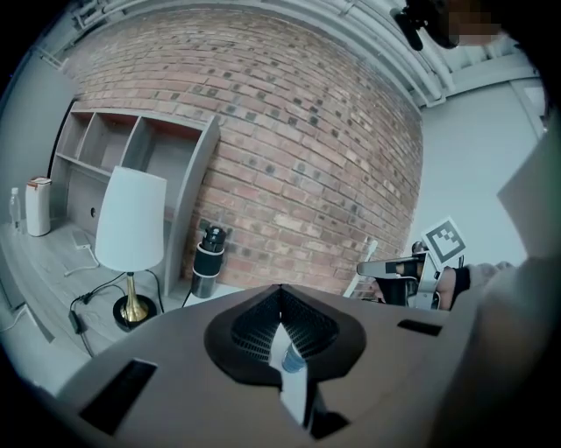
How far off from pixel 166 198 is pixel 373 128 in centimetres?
108.2

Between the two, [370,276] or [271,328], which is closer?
[271,328]

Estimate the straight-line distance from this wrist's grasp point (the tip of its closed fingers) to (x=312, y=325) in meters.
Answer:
0.044

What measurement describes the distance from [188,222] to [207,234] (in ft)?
0.429

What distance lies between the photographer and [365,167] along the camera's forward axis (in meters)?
0.595

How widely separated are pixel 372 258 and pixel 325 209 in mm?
484

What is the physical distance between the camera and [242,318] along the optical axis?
0.208 feet

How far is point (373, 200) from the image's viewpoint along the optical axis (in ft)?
2.101

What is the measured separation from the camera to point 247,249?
1.716ft

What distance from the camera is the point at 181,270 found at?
454 millimetres

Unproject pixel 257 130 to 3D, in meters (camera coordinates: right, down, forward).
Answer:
(-0.085, -0.362, 0.452)

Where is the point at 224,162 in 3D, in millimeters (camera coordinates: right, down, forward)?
(-201, -227, 447)

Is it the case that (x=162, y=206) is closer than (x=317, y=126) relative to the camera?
Yes

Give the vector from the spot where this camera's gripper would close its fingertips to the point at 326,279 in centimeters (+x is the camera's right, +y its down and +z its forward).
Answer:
(24.1, 24.4, 53.7)

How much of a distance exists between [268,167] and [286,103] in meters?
0.308

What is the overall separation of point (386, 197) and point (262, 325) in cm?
90.6

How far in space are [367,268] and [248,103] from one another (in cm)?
67.0

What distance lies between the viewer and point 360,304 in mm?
70

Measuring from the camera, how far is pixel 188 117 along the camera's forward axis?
1.237 ft

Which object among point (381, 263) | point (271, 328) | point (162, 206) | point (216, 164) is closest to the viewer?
point (271, 328)

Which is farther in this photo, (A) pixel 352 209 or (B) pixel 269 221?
(A) pixel 352 209

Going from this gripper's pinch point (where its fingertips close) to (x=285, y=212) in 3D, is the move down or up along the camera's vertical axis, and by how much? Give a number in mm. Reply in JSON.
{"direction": "up", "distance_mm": 99}

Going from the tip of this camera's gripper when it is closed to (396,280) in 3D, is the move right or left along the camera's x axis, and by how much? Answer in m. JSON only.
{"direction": "right", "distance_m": 0.205}

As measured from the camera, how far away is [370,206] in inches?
25.19

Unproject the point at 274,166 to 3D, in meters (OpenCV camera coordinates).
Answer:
(-0.017, -0.221, 0.492)

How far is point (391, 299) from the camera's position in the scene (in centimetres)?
17.8

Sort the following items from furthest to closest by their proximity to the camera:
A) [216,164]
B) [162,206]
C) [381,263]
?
[216,164] → [162,206] → [381,263]
